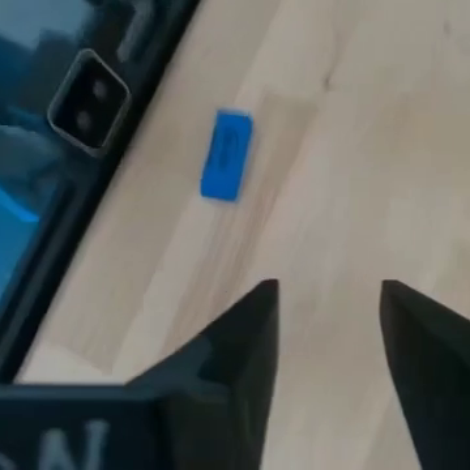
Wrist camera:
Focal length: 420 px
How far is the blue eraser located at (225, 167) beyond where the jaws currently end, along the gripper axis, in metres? 0.138 m.
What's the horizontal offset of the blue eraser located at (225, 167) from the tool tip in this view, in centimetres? 4.6 cm left.
